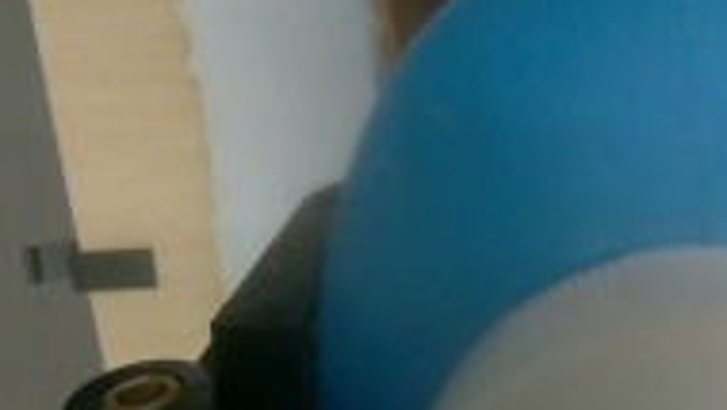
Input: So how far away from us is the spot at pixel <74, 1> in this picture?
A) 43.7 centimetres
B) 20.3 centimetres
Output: A
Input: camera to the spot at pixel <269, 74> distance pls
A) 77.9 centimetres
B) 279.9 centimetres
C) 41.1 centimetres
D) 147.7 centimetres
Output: C
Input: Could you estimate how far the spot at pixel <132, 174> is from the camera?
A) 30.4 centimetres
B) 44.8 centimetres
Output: B
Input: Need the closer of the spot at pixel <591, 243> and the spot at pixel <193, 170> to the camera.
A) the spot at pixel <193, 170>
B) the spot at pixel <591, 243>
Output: B
